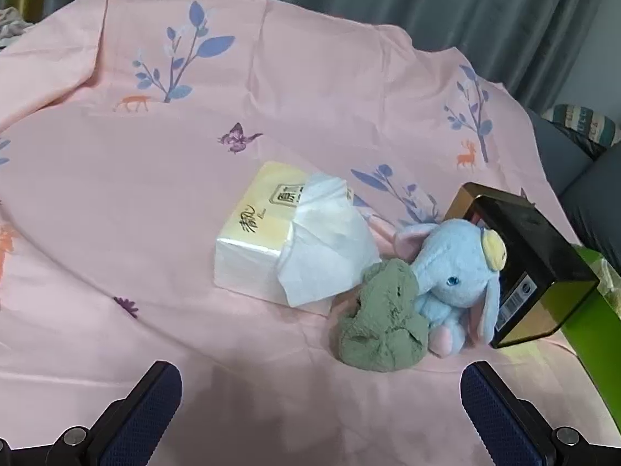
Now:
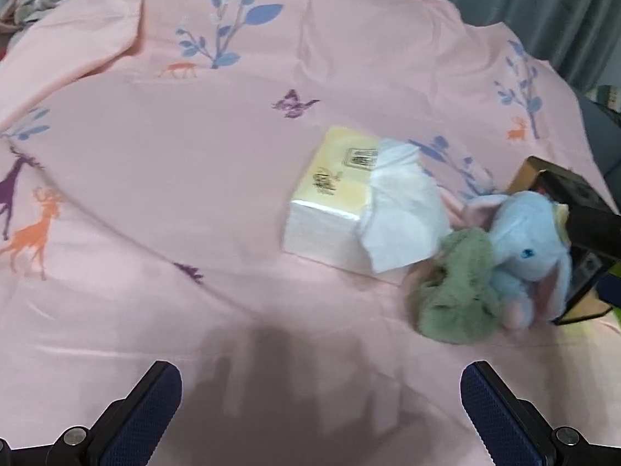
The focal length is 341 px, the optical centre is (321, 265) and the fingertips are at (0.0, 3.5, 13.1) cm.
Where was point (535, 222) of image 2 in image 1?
[459, 250]
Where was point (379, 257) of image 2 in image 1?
[294, 292]
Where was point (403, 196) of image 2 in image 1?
[327, 230]
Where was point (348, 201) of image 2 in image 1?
[270, 238]
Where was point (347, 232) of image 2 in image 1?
[269, 268]
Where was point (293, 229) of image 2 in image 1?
[221, 266]
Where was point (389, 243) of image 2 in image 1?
[305, 279]
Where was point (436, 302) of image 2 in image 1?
[352, 333]
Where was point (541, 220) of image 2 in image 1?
[466, 248]
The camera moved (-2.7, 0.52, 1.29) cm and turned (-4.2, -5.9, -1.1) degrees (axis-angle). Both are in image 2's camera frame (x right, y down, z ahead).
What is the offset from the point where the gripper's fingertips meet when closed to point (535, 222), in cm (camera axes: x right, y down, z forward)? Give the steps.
Same point in image 1: (459, 250)
Lens distortion: too large to triangulate
Estimated depth ≈ 20.0 cm
Right of the camera ≈ 14.7 cm
Down from the camera ≈ -3.0 cm
From the fingertips = (right, down, depth) − fingertips = (14.7, -3.0, 20.0) − (0.0, 3.5, 13.1) = (14.7, -6.5, 6.9) cm
Would the fingertips close on that exact spot? no
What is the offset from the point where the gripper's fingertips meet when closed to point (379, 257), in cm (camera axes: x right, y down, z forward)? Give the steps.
Same point in image 1: (294, 292)
Lens distortion: small
With the camera's turn undone = (294, 292) rotated by (4.2, 5.9, 1.1) degrees = (329, 267)
Parallax in x = 329 − 379 = -50 px
Pixels from centre = 329 − 321 = 8 px
Depth = (focal length × move right − pixels from centre × move ahead) ÷ parallax = (341 × (-2.7) − 8 × 1.29) ÷ (-50) = (-920.7 − 10.32) ÷ (-50) = -931.02 ÷ (-50) = 18.6 cm
Right of the camera = (x − centre x) × depth ÷ focal length = (379 − 321) × 18.6 ÷ 341 = 3.2 cm
Down from the camera = (y − centre y) × depth ÷ focal length = (257 − 265) × 18.6 ÷ 341 = -0.4 cm
From the fingertips = (right, down, depth) − fingertips = (3.2, -0.4, 18.6) − (0.0, 3.5, 13.1) = (3.2, -3.9, 5.5) cm
Would the fingertips close on that exact spot? no
